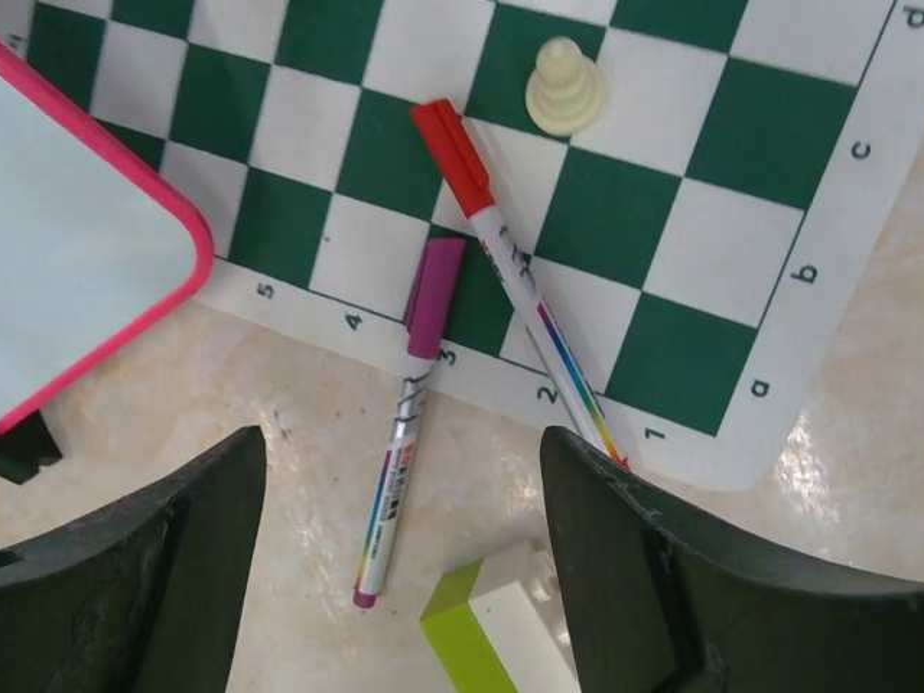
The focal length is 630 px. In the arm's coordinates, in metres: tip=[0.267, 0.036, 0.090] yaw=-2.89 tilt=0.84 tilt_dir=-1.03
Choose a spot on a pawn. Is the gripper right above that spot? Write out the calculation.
Pawn: pixel (566, 85)
Going straight down, the gripper lands at: (470, 393)
Error right in the picture ≈ 0.033 m
Error up in the picture ≈ 0.091 m
Picture right, in the arm's axes = (cos(yaw), sin(yaw)) = (cos(-2.89), sin(-2.89)) = (-0.969, -0.249)
Picture up, in the arm's axes = (-sin(yaw), cos(yaw)) = (0.249, -0.969)
Move = error right × picture right + error up × picture up = 0.033 × (-0.969, -0.249) + 0.091 × (0.249, -0.969) = (-0.009, -0.096) m
Target = tip + move = (0.267, 0.036) + (-0.009, -0.096) = (0.258, -0.060) m
Length of the move = √((-0.009)² + (-0.096)²) = 0.096 m
Lined up (within 0.02 m)? 0.096 ≥ 0.02, so no
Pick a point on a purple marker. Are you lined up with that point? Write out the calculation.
Purple marker: pixel (443, 249)
Going straight down, the gripper lands at: (470, 393)
Error right in the picture ≈ -0.007 m
Error up in the picture ≈ 0.049 m
Picture right, in the arm's axes = (cos(yaw), sin(yaw)) = (cos(-2.89), sin(-2.89)) = (-0.969, -0.249)
Picture up, in the arm's axes = (-sin(yaw), cos(yaw)) = (0.249, -0.969)
Move = error right × picture right + error up × picture up = -0.007 × (-0.969, -0.249) + 0.049 × (0.249, -0.969) = (0.019, -0.046) m
Target = tip + move = (0.267, 0.036) + (0.019, -0.046) = (0.286, -0.010) m
Length of the move = √(0.019² + (-0.046)²) = 0.050 m
Lined up (within 0.02 m)? 0.050 ≥ 0.02, so no
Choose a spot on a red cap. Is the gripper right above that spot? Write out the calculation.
Red cap: pixel (435, 116)
Going straight down, the gripper lands at: (470, 393)
Error right in the picture ≈ -0.010 m
Error up in the picture ≈ 0.091 m
Picture right, in the arm's axes = (cos(yaw), sin(yaw)) = (cos(-2.89), sin(-2.89)) = (-0.969, -0.249)
Picture up, in the arm's axes = (-sin(yaw), cos(yaw)) = (0.249, -0.969)
Move = error right × picture right + error up × picture up = -0.010 × (-0.969, -0.249) + 0.091 × (0.249, -0.969) = (0.032, -0.086) m
Target = tip + move = (0.267, 0.036) + (0.032, -0.086) = (0.299, -0.050) m
Length of the move = √(0.032² + (-0.086)²) = 0.092 m
Lined up (within 0.02 m)? 0.092 ≥ 0.02, so no
